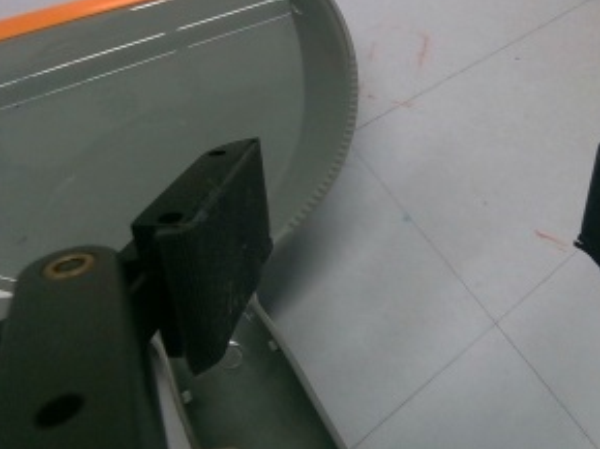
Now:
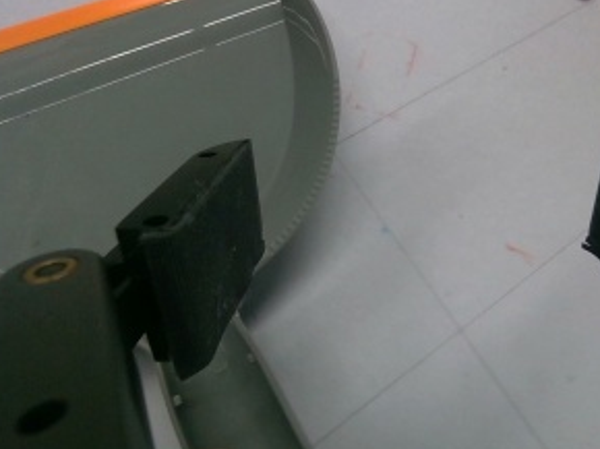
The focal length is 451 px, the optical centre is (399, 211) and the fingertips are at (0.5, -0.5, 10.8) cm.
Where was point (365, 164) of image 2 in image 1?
[381, 152]
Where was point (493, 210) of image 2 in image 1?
[518, 196]
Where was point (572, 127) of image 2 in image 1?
[590, 114]
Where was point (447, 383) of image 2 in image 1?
[487, 382]
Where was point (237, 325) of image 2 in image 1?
[259, 313]
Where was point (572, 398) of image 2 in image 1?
out of view
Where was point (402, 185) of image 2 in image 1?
[421, 172]
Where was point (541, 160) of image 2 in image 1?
[562, 146]
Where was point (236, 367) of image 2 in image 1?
[256, 357]
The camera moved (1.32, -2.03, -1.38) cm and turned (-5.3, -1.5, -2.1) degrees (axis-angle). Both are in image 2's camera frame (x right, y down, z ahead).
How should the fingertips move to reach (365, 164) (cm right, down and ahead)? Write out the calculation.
Same point in image 1: (381, 152)
Lens distortion: small
With the camera's turn undone = (381, 152) rotated by (5.3, 1.5, 2.1) degrees = (396, 109)
Parallax in y = 109 − 164 = -55 px
Pixels from centre = 109 − 211 = -102 px
Depth = (focal length × move down − pixels from centre × move ahead) / parallax = (451 × (-2.03) − (-102) × (-1.38)) / (-55) = (-915.53 − 140.76) / (-55) = -1056.29 / (-55) = 19.2 cm
Right of the camera = (x − centre x) × depth / focal length = (365 − 399) × 19.2 / 451 = -1.4 cm
Down from the camera = (y − centre y) × depth / focal length = (164 − 211) × 19.2 / 451 = -2.0 cm
From the fingertips = (right, down, depth) − fingertips = (-1.4, -2.0, 19.2) − (0.5, -0.5, 10.8) = (-1.9, -1.5, 8.4) cm
Is that point where the fingertips would close? no
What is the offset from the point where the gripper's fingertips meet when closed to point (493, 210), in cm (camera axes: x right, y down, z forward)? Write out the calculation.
Same point in image 1: (518, 196)
Lens distortion: small
With the camera's turn undone = (518, 196) rotated by (5.3, 1.5, 2.1) degrees = (533, 158)
Parallax in y = 158 − 210 = -52 px
Pixels from centre = 158 − 211 = -53 px
Depth = (focal length × move down − pixels from centre × move ahead) / parallax = (451 × (-2.03) − (-53) × (-1.38)) / (-52) = (-915.53 − 73.14) / (-52) = -988.67 / (-52) = 19.0 cm
Right of the camera = (x − centre x) × depth / focal length = (493 − 399) × 19.0 / 451 = 4.0 cm
Down from the camera = (y − centre y) × depth / focal length = (210 − 211) × 19.0 / 451 = 0.0 cm
From the fingertips = (right, down, depth) − fingertips = (4.0, 0.0, 19.0) − (0.5, -0.5, 10.8) = (3.5, 0.5, 8.2) cm
Is that point where the fingertips would close? no
